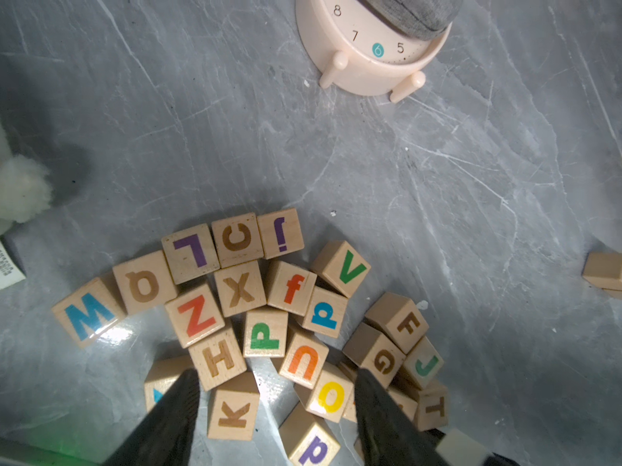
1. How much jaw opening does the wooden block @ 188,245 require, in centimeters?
The wooden block @ 188,245: about 3.0 centimeters.
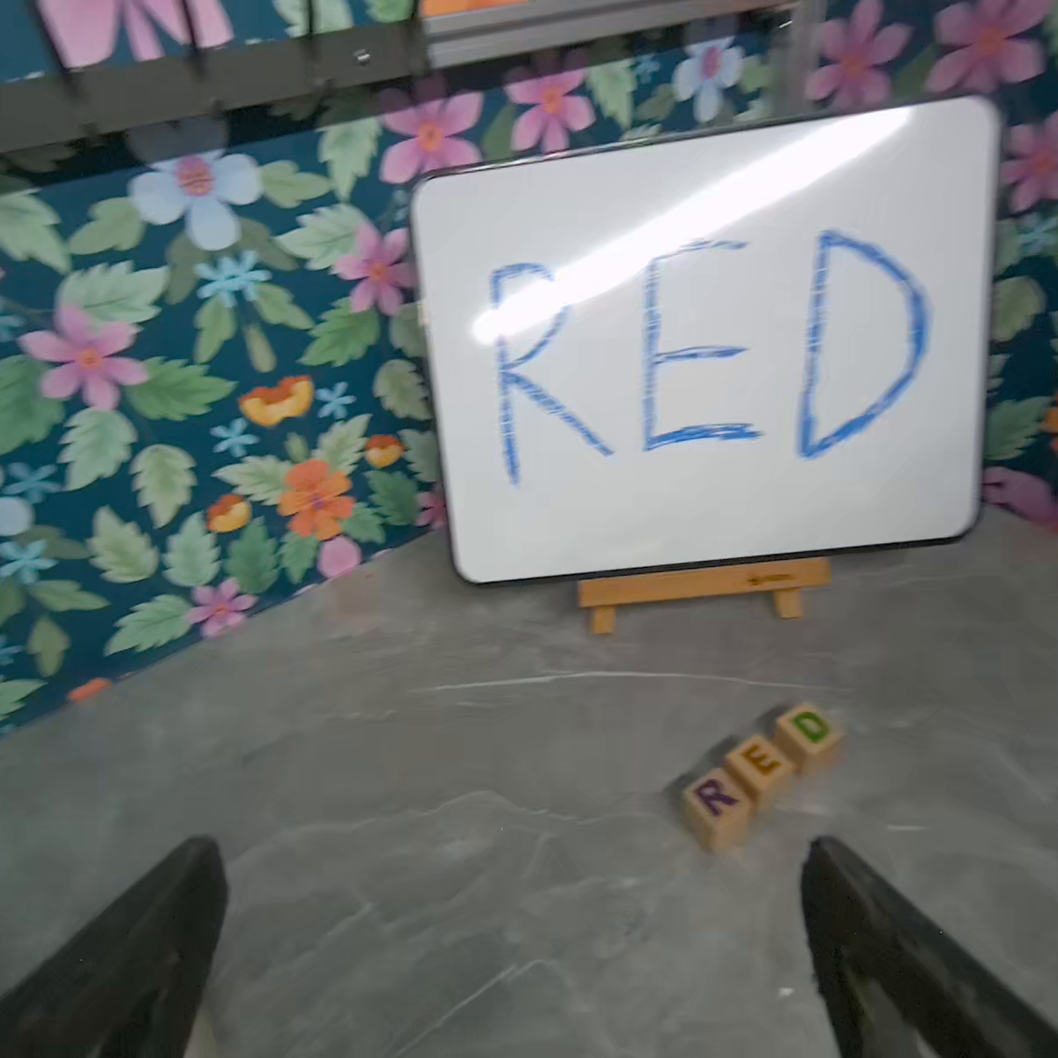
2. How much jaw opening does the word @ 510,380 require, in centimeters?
The word @ 510,380: about 9.0 centimeters.
